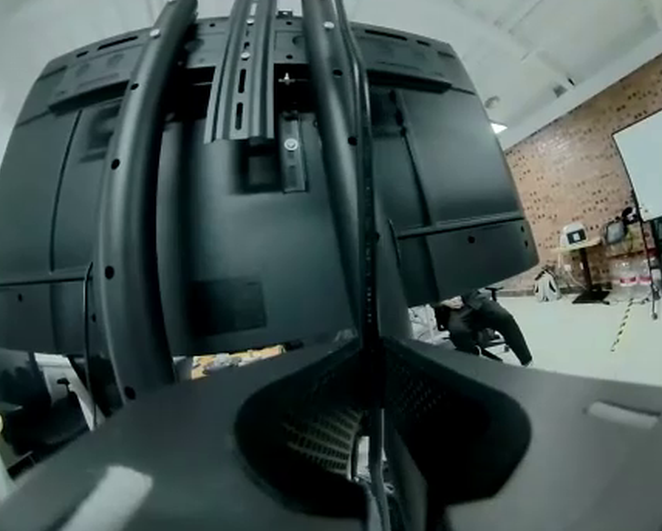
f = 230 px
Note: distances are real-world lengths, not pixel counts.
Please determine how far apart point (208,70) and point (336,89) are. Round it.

Roughly 19cm.

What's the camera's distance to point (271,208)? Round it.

Point (271,208) sits about 28cm away.

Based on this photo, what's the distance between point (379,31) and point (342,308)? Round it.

Estimated: 45cm.

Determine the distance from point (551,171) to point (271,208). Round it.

About 390cm.

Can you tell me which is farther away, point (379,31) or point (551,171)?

Point (551,171).

